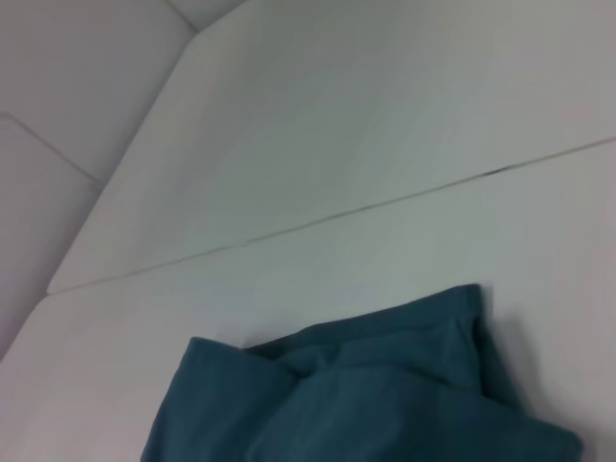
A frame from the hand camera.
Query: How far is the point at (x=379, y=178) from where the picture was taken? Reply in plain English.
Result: Looking through the camera, the point at (x=379, y=178) is about 0.467 m away.
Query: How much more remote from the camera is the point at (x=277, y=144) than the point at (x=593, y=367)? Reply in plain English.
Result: How much farther the point at (x=277, y=144) is than the point at (x=593, y=367) from the camera: 0.357 m.
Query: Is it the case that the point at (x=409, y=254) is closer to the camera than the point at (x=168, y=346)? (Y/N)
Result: Y.
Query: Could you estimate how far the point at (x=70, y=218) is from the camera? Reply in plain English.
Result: From the look of it, the point at (x=70, y=218) is 0.940 m from the camera.
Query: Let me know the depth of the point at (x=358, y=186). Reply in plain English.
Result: The distance between the lens and the point at (x=358, y=186) is 0.481 m.
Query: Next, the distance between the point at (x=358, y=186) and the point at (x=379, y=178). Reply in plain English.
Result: In the real scene, the point at (x=358, y=186) and the point at (x=379, y=178) are separated by 0.021 m, point to point.
